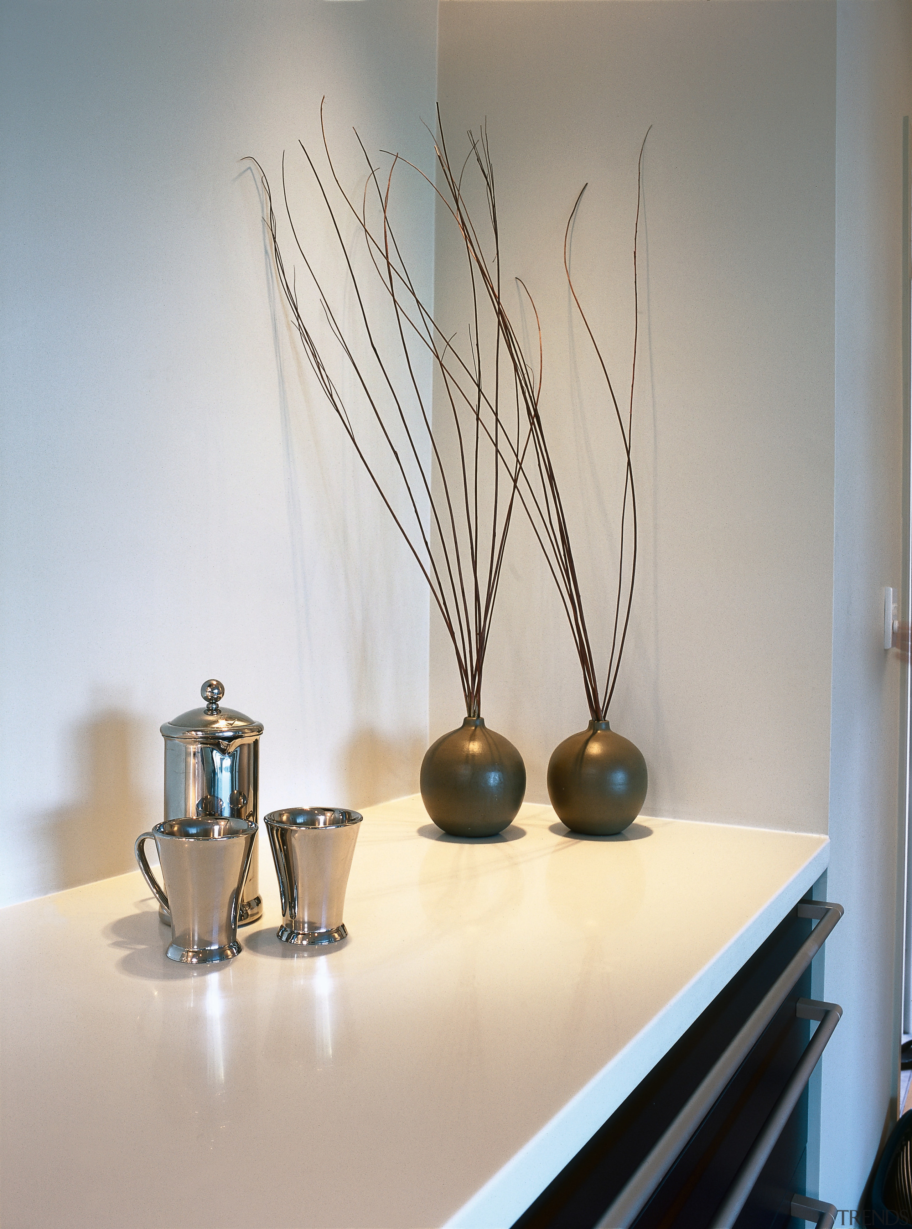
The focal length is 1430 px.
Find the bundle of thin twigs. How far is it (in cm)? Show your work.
Position in the image: (404, 404)
Opposite edges: (321, 104), (478, 714)
Apparent size = sqrt((478 - 321)^2 + (714 - 104)^2) = 630 px
Physical size ≈ 79.5 cm
Distance from the camera = focal length * physical size / apparent size = 1430 * 79.5 / 630 = 180.5 cm
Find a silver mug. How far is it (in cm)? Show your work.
Position in the image: (201, 882)
Opposite edges: (198, 819), (203, 964)
Apparent size = sqrt((203 - 198)^2 + (964 - 819)^2) = 145 px
Physical size ≈ 11.5 cm
Distance from the camera = focal length * physical size / apparent size = 1430 * 11.5 / 145 = 113.4 cm
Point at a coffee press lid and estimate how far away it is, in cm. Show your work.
Position in the image: (212, 719)
Opposite edges: (161, 726), (258, 721)
Apparent size = sqrt((258 - 161)^2 + (726 - 721)^2) = 97 px
Physical size ≈ 8.4 cm
Distance from the camera = focal length * physical size / apparent size = 1430 * 8.4 / 97 = 123.8 cm
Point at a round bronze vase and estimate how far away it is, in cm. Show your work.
Position in the image: (472, 781)
Opposite edges: (472, 717), (473, 836)
Apparent size = sqrt((473 - 472)^2 + (836 - 717)^2) = 119 px
Physical size ≈ 13.0 cm
Distance from the camera = focal length * physical size / apparent size = 1430 * 13.0 / 119 = 156.2 cm
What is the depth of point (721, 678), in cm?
167.1
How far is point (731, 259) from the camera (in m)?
1.666
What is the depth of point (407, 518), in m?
1.820
